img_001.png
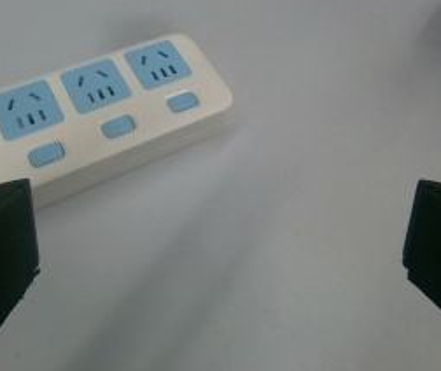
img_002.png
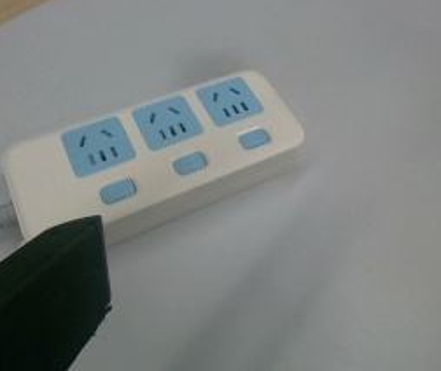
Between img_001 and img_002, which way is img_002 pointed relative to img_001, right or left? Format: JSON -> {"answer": "left"}
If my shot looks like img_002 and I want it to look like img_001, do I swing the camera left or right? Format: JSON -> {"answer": "right"}
